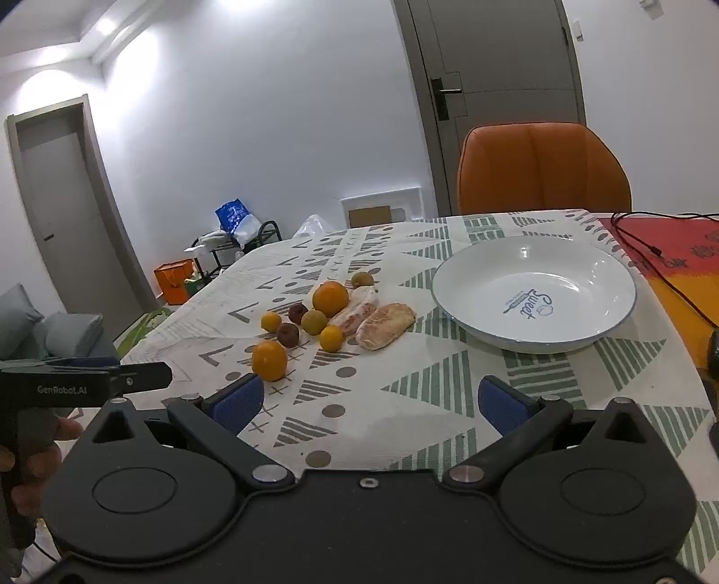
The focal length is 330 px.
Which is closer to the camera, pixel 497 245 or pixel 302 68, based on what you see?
pixel 497 245

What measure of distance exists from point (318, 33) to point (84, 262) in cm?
229.0

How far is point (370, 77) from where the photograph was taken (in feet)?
4.919

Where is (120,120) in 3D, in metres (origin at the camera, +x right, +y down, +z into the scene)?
(-1.988, -1.406, 1.843)

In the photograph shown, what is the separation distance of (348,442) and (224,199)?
7.207 ft

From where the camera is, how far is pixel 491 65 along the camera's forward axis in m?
1.317

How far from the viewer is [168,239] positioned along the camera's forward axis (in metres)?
2.316

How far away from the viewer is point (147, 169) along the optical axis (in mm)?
2034

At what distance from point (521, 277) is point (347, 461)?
10.90 inches

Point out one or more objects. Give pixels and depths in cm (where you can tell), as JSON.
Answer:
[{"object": "empty white plate", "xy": [454, 288], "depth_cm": 34.2}, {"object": "bench", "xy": [405, 395], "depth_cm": 25.7}, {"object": "black cable", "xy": [654, 249]}]

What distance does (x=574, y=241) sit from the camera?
338 mm

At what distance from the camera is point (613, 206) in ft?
2.177

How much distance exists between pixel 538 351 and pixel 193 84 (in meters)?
2.389

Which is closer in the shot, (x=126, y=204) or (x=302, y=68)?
(x=302, y=68)

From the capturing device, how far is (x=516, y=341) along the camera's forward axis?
0.740 feet

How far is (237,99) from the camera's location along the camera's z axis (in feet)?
5.494

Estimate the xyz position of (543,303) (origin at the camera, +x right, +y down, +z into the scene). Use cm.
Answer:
(17.8, 0.7, 31.0)

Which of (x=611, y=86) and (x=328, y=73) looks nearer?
(x=611, y=86)
